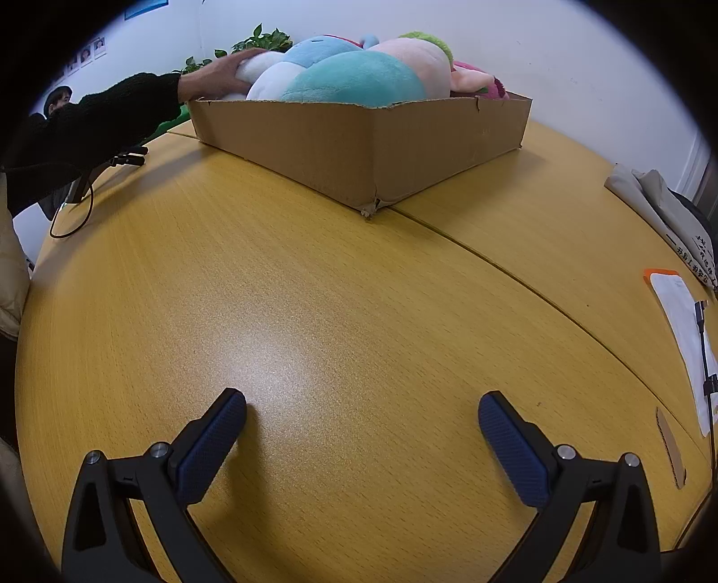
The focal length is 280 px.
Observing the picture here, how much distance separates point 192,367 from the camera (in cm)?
12.3

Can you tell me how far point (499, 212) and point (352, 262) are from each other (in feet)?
0.457

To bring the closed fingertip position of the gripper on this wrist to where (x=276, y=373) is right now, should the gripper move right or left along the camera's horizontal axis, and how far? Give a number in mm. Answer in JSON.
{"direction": "left", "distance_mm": 39}

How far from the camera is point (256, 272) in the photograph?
0.162 meters

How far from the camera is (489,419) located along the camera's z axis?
95 mm

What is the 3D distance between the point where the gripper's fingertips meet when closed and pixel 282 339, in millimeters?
45

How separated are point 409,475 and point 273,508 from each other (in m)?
0.056

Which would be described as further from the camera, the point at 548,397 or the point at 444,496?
the point at 548,397

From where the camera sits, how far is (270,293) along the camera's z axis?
0.151m

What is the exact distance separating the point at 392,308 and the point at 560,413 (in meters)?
0.106

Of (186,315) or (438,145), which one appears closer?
(186,315)

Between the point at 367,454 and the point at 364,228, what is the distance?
0.143 meters

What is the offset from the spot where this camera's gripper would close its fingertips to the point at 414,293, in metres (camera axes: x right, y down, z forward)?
(0.029, -0.045, 0.021)

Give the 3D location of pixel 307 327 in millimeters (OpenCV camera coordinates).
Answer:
(-26, 9, 137)

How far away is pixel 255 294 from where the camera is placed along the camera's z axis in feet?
0.496

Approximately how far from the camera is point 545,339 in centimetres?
12.9

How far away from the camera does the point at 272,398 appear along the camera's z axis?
0.376 feet

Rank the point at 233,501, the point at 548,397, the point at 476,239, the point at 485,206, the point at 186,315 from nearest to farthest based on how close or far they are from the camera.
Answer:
the point at 233,501
the point at 548,397
the point at 186,315
the point at 476,239
the point at 485,206

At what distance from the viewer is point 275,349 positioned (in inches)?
5.11

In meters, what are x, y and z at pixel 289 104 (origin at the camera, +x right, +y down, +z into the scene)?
(-0.050, -0.148, 0.155)

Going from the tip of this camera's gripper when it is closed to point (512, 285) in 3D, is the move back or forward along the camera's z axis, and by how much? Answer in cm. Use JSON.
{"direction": "forward", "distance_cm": 2.4}

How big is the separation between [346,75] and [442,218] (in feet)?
0.417

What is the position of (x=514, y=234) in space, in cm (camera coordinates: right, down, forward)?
(12.1, -5.8, 18.5)

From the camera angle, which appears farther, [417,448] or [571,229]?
[571,229]

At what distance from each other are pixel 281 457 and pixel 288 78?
1.128 feet

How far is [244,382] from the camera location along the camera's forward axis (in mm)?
119

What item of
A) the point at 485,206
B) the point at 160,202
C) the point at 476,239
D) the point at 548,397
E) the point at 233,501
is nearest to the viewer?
the point at 233,501
